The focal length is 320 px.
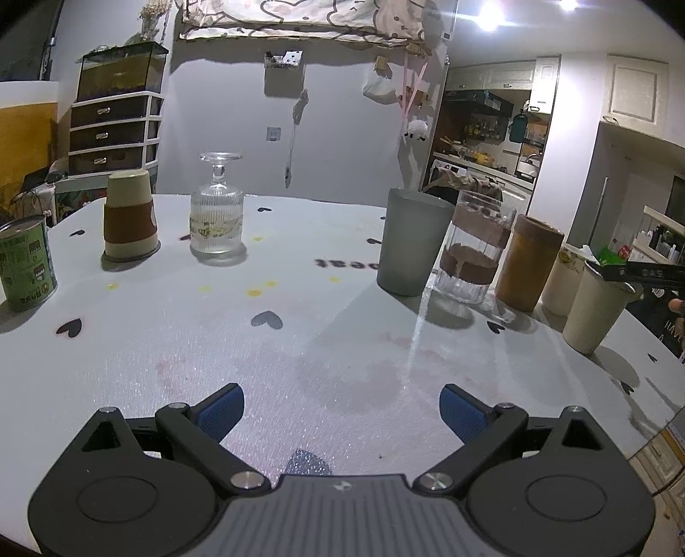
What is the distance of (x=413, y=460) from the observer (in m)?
0.179

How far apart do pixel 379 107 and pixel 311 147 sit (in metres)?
0.329

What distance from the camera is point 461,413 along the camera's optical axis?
0.119 metres

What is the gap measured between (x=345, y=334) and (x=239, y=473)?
221 mm

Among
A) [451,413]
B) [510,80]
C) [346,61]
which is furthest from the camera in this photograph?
[510,80]

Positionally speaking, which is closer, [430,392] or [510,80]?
[430,392]

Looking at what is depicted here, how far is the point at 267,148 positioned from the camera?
3.643 feet

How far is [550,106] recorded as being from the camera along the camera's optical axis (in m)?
1.484

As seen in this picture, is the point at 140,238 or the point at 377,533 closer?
the point at 377,533

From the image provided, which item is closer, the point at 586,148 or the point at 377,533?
the point at 377,533

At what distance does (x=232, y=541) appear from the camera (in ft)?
0.136

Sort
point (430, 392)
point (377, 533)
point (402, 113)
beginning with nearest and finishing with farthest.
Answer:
1. point (377, 533)
2. point (430, 392)
3. point (402, 113)

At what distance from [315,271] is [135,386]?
246 millimetres

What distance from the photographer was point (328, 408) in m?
0.206

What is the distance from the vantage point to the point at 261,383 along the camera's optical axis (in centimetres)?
21.4

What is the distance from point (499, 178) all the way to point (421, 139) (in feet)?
4.506

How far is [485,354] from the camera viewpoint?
0.956 feet

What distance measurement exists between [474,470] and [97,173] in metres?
1.201

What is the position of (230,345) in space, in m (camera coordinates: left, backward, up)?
(0.088, -0.242, -0.026)

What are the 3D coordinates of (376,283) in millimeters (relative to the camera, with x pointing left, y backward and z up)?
(-42, -379, 35)

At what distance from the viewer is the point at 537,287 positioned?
1.238ft

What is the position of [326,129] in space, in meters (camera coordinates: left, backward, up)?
(0.060, -1.113, 0.722)

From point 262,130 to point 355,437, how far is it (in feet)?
3.992
